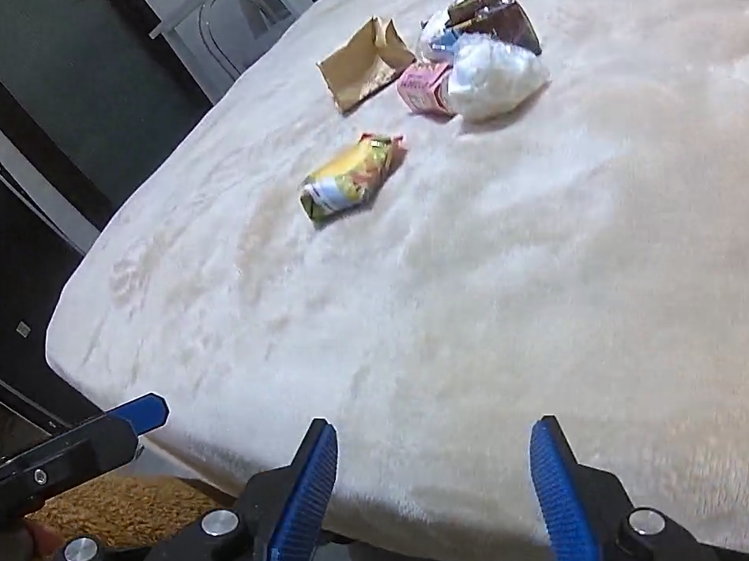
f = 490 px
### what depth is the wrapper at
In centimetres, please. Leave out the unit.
26.9

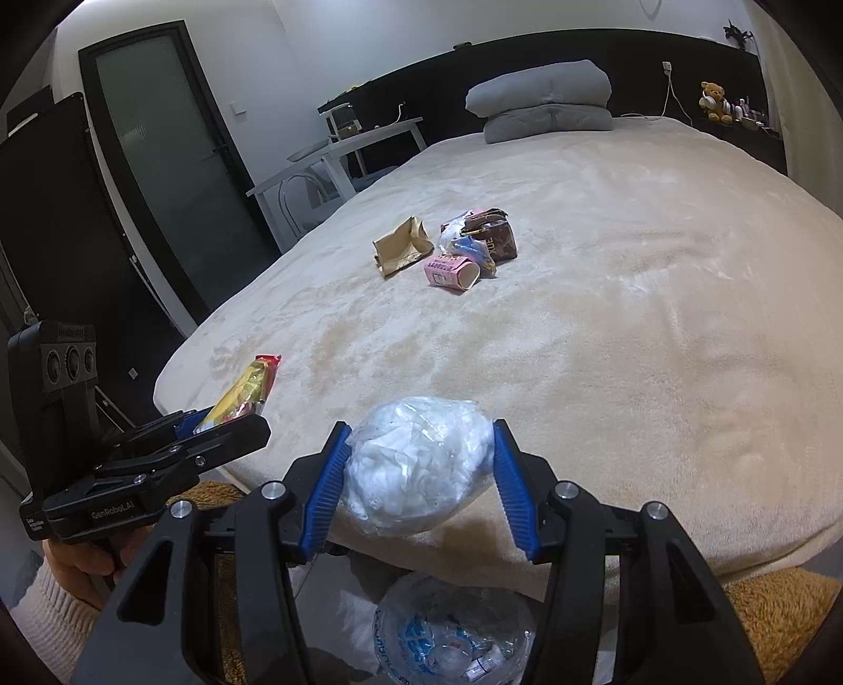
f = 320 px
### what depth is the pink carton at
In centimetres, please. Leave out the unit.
32.1

